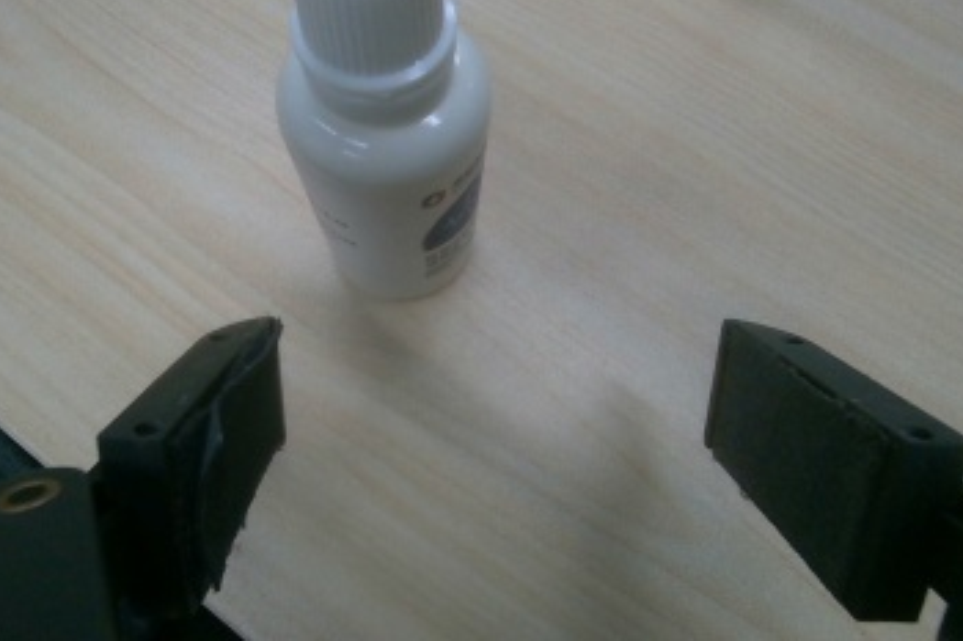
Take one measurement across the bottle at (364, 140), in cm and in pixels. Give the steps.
Physical size ≈ 2.7 cm
Edge pixels: (284, 140), (485, 140)
Size in the image = 485 - 284 = 201 px
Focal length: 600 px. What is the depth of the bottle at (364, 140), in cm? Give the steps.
Distance from the camera = focal length × physical size / size in the image = 600 × 2.7 / 201 = 8.1 cm
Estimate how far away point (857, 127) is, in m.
0.141
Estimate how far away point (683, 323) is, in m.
0.127
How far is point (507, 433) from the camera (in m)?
0.119
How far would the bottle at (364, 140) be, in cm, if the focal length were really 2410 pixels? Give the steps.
Distance from the camera = focal length × physical size / size in the image = 2410 × 2.7 / 201 = 32.4 cm
